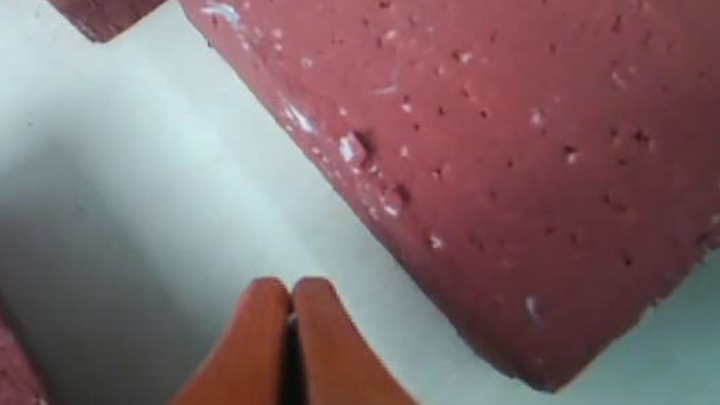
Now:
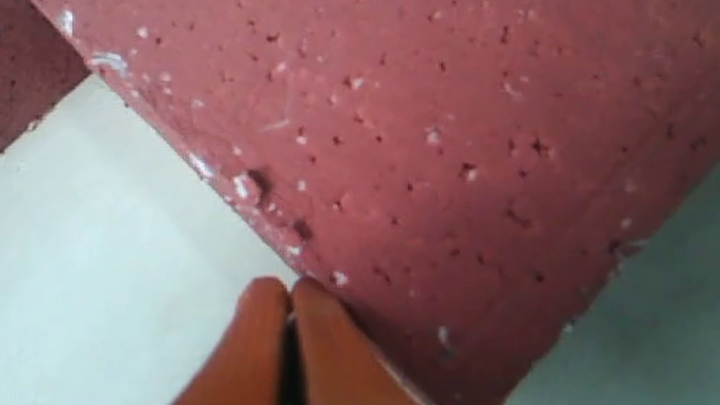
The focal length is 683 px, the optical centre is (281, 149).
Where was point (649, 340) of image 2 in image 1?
out of view
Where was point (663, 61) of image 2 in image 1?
out of view
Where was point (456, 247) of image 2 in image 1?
moved
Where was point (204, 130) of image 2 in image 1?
moved
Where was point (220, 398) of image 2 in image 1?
on the gripper
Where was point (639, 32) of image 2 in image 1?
out of view
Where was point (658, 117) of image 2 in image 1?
out of view
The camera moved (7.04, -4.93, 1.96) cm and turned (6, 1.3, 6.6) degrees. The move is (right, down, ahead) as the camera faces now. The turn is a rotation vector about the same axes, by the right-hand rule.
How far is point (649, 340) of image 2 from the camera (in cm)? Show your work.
Match in image 1: out of view, so can't triangulate
Estimated depth: about 14.3 cm
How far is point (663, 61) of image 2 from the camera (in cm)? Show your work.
Match in image 1: out of view, so can't triangulate
Estimated depth: about 11.2 cm
